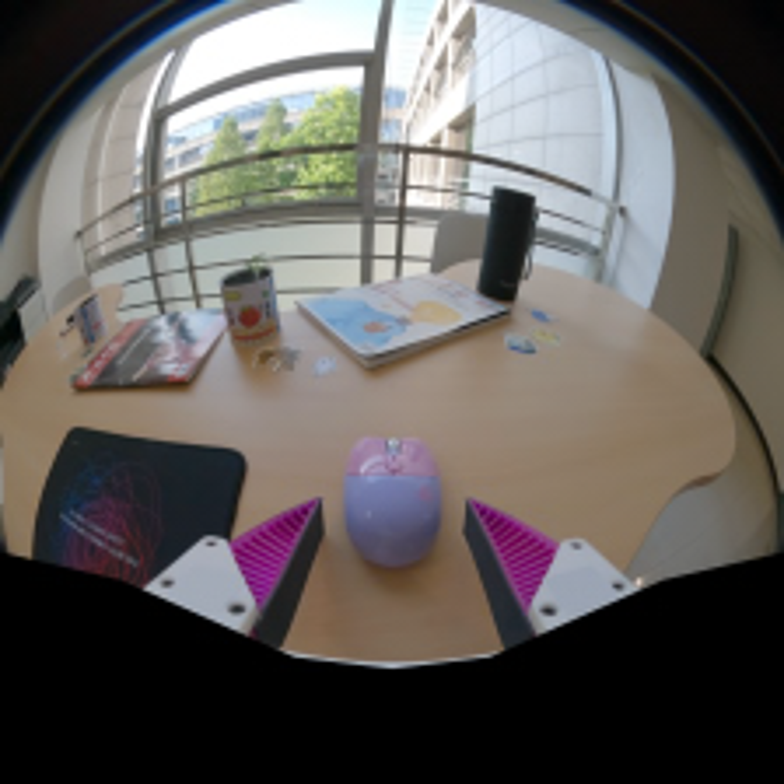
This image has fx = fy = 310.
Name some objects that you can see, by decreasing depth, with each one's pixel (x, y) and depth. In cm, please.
- gray chair: [460, 236], 113.0 cm
- black cylindrical speaker: [509, 239], 45.8 cm
- small colorful sticker: [551, 337], 43.5 cm
- small colorful sticker: [516, 341], 41.2 cm
- red and gray magazine: [173, 344], 35.4 cm
- small colorful sticker: [288, 355], 34.9 cm
- small colorful sticker: [260, 358], 34.1 cm
- small colorful sticker: [327, 365], 33.7 cm
- purple computer mouse: [390, 484], 17.3 cm

